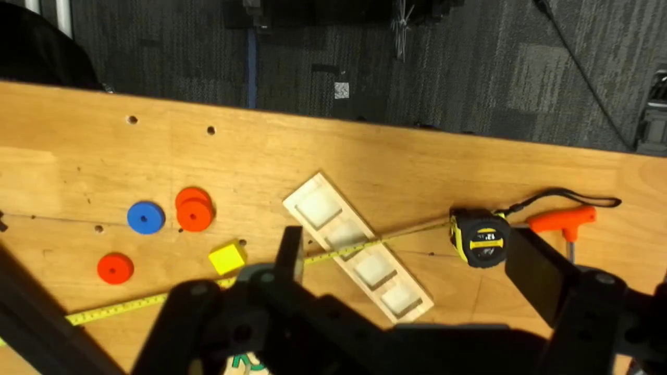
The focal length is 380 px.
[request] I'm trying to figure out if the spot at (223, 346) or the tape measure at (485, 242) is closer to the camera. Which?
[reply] The spot at (223, 346)
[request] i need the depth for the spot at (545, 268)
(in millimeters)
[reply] 132 mm
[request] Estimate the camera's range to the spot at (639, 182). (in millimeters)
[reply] 437 mm
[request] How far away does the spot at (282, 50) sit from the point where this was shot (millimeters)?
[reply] 1217 mm
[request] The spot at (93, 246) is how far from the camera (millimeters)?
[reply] 431 mm
